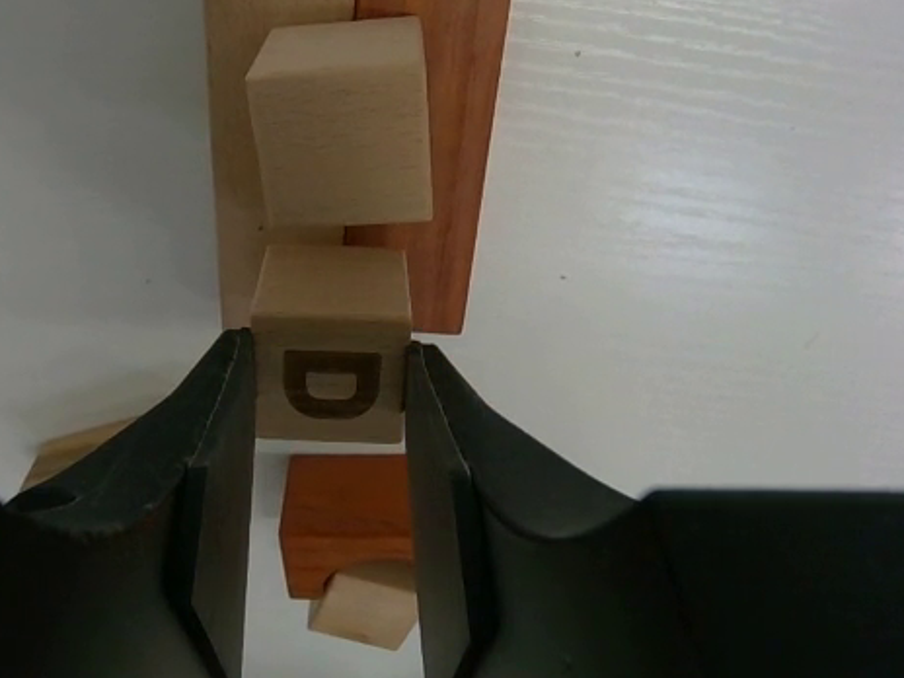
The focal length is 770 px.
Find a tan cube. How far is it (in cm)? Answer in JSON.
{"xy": [336, 88], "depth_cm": 12.5}
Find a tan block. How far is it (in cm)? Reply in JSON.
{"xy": [371, 608], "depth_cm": 22.5}
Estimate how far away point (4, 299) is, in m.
0.210
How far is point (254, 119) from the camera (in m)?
0.128
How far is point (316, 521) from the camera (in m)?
0.215
